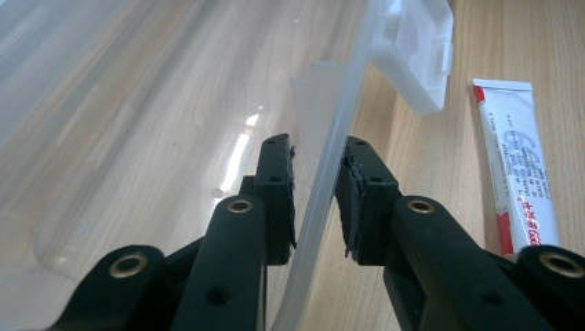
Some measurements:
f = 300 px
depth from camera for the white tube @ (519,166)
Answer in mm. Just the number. 155
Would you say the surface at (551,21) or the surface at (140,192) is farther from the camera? surface at (551,21)
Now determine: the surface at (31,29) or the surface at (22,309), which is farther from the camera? surface at (31,29)
